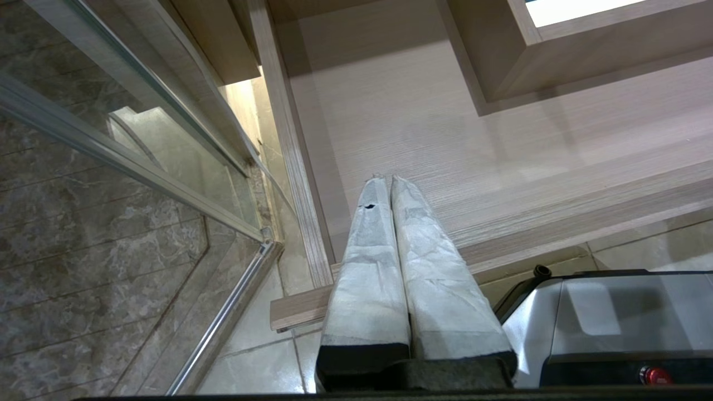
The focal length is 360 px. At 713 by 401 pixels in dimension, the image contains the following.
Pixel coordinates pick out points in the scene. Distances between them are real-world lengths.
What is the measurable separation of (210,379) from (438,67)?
24.27 inches

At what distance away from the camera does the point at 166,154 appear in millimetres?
347

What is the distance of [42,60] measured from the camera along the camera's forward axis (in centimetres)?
21.4

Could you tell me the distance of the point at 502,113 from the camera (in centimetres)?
45.9

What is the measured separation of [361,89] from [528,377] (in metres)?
0.398

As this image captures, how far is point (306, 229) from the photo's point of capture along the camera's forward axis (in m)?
0.296

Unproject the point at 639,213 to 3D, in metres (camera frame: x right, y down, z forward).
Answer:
(0.181, 0.009, 0.221)

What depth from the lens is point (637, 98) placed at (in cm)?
46.7

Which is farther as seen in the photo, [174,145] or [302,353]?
[302,353]

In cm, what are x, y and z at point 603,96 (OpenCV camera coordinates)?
(33.3, -13.6, 46.7)

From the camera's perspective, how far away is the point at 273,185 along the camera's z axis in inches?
27.15

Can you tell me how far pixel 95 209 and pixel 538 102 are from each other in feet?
2.534

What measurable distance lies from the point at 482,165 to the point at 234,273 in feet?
1.479

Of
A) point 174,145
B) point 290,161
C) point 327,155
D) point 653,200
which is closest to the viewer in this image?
point 653,200

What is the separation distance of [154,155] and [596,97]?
0.534m

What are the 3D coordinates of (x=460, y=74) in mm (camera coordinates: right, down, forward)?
(141, -165, 471)

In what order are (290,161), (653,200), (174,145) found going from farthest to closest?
(174,145) > (290,161) > (653,200)

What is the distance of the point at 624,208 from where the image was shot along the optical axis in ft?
0.734

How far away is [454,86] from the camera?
467 mm

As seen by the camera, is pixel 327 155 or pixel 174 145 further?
pixel 327 155

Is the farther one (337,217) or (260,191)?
(260,191)

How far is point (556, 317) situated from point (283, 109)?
0.381m

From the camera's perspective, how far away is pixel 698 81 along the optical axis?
1.559 feet
